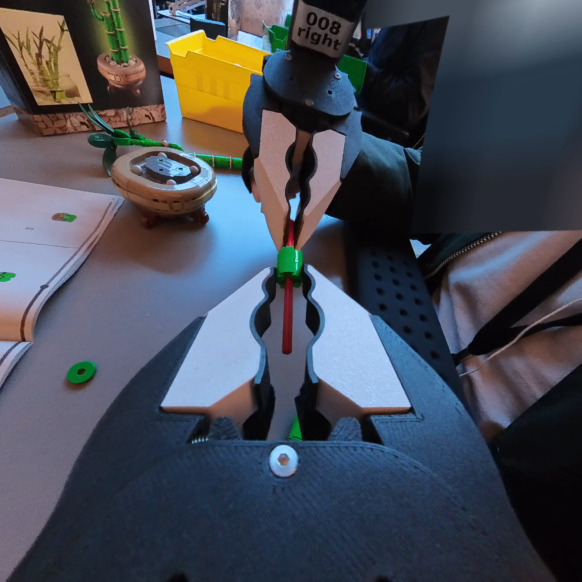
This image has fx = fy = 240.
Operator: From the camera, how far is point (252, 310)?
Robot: About 0.10 meters
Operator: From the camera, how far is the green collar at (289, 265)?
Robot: About 0.14 meters
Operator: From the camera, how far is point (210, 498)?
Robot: About 0.05 meters
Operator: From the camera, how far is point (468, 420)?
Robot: About 0.06 meters
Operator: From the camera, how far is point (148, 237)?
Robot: About 0.27 meters
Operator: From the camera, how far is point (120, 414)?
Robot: About 0.06 meters
